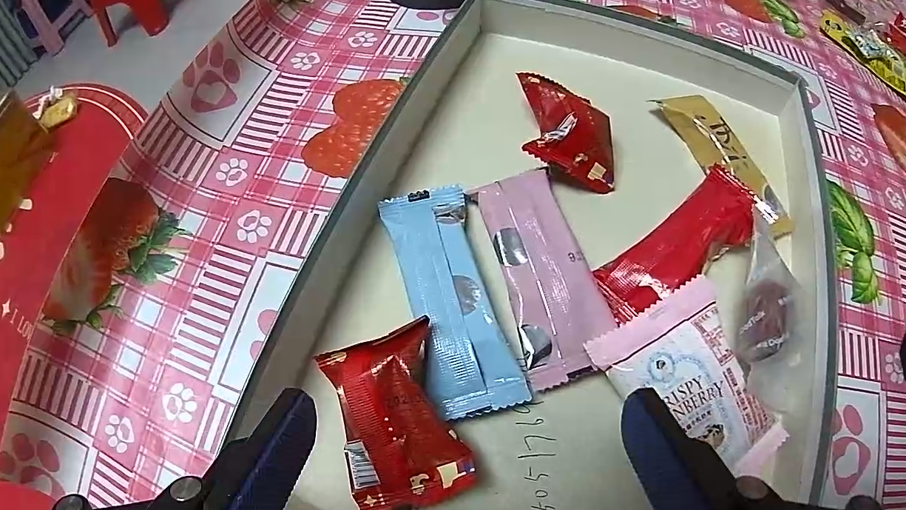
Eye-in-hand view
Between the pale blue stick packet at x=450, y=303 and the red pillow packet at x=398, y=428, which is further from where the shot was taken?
pale blue stick packet
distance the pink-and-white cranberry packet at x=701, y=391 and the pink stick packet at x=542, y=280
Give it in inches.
3
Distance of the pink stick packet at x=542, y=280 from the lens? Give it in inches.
6
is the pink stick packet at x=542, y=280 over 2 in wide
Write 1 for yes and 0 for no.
0
